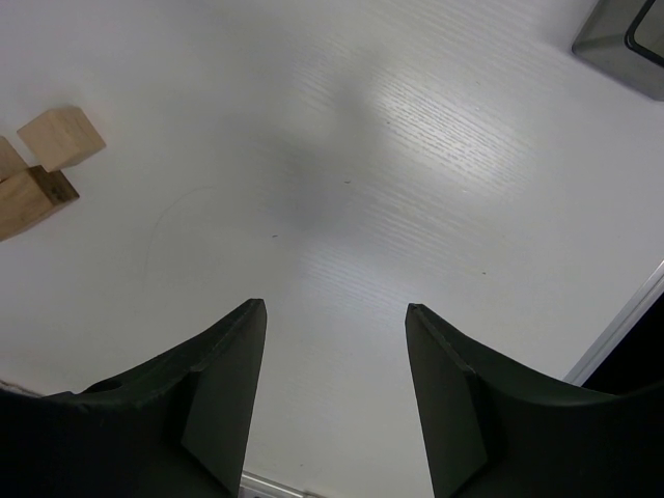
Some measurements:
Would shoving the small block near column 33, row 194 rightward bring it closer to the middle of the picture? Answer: yes
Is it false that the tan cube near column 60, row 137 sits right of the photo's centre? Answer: yes
